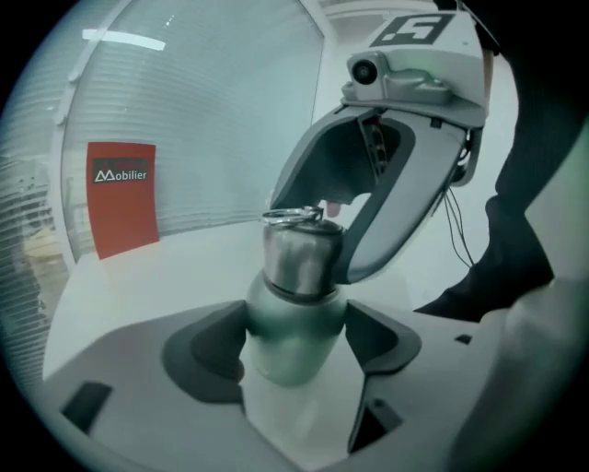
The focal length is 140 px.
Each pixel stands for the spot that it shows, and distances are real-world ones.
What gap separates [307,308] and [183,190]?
1.611ft

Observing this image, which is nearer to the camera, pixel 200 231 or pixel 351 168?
pixel 351 168

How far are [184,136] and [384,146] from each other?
0.500 m

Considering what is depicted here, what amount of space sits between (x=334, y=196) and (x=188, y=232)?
17.68 inches

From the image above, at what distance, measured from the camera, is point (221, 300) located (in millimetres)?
177

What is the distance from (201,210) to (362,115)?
1.679ft

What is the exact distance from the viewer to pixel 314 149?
91 mm

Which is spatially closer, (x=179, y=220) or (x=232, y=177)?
(x=179, y=220)

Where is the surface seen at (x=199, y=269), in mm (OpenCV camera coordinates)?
(-185, 66, 230)

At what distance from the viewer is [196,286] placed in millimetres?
189

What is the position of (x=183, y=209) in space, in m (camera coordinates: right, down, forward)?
(-0.360, -0.081, 0.369)

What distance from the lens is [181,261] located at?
0.780 feet

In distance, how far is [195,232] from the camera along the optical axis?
0.383m

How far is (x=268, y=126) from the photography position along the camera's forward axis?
1.743 feet

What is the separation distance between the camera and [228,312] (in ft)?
0.204

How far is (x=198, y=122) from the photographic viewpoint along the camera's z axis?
0.306 metres

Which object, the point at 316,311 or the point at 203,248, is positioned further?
the point at 203,248

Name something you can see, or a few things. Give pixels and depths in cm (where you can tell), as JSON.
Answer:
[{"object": "red sign", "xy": [122, 197]}, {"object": "steel travel cup", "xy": [293, 327], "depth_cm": 6.0}]
